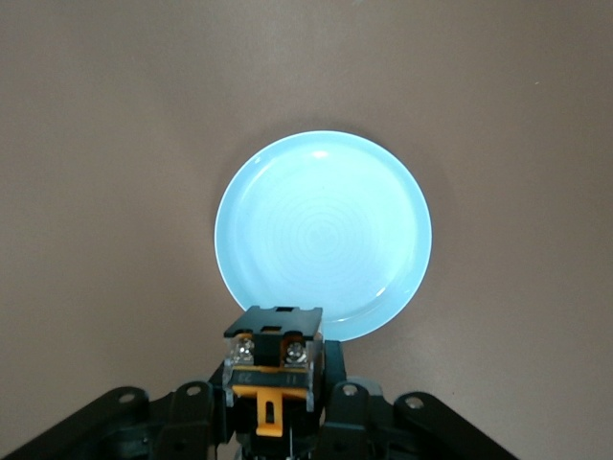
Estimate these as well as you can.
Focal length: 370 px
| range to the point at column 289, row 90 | 313 mm |
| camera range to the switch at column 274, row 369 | 117 mm |
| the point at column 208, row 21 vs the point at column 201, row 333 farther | the point at column 201, row 333 |
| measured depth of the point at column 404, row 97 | 314 mm |
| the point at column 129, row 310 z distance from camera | 347 mm |
